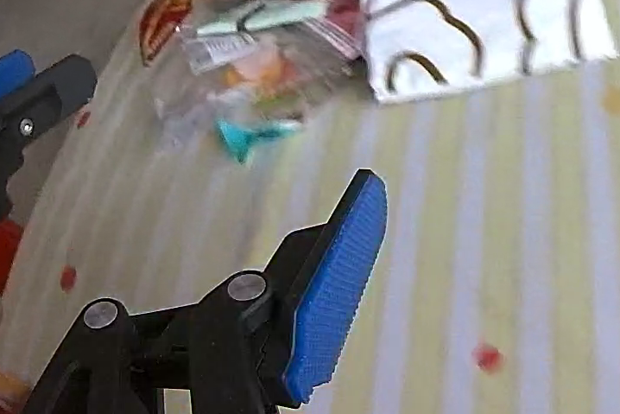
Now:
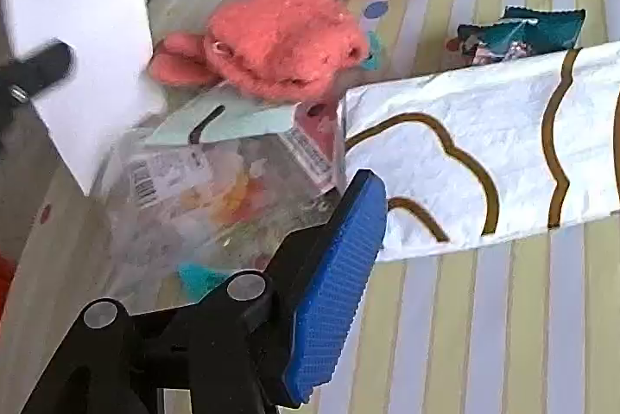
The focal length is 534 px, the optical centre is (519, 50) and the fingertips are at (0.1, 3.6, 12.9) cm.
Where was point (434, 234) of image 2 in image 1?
[435, 78]
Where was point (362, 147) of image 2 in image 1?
[381, 20]
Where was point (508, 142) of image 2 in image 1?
[491, 13]
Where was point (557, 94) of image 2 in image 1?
out of view
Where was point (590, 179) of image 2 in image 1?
[552, 38]
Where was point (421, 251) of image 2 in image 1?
[424, 93]
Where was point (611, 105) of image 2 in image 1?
out of view
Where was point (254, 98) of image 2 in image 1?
out of view
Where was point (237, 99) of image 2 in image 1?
out of view
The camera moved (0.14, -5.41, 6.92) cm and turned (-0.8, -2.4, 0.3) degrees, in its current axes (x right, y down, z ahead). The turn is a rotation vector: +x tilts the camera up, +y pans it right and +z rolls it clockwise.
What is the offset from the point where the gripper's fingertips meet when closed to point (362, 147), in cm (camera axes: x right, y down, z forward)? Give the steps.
In image 1: (381, 20)
Lens distortion: small
With the camera's turn undone = (381, 20) rotated by (0.8, 2.4, -0.3) degrees = (404, 14)
Parallax in y = 14 − 147 = -133 px
Pixels from centre = 14 − 50 = -36 px
Depth = (focal length × move down − pixels from centre × move ahead) / parallax = (534 × (-5.41) − (-36) × 6.92) / (-133) = (-2888.94 − (-249.12)) / (-133) = -2639.82 / (-133) = 19.8 cm
Right of the camera ≈ -6.1 cm
Down from the camera ≈ 3.8 cm
Offset = (right, down, depth) − fingertips = (-6.1, 3.8, 19.8) − (0.1, 3.6, 12.9) = (-6.2, 0.2, 6.9) cm
Between the fingers? no
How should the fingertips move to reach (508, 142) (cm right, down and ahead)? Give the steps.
In image 1: (491, 13)
Lens distortion: small
With the camera's turn undone = (491, 13) rotated by (0.8, 2.4, -0.3) degrees = (513, 6)
Parallax in y = 6 − 142 = -136 px
Pixels from centre = 6 − 50 = -44 px
Depth = (focal length × move down − pixels from centre × move ahead) / parallax = (534 × (-5.41) − (-44) × 6.92) / (-136) = (-2888.94 − (-304.48)) / (-136) = -2584.46 / (-136) = 19.0 cm
Right of the camera = (x − centre x) × depth / focal length = (508 − 519) × 19.0 / 534 = -0.4 cm
Down from the camera = (y − centre y) × depth / focal length = (142 − 50) × 19.0 / 534 = 3.3 cm
Offset = (right, down, depth) − fingertips = (-0.4, 3.3, 19.0) − (0.1, 3.6, 12.9) = (-0.5, -0.3, 6.1) cm
Between the fingers? no
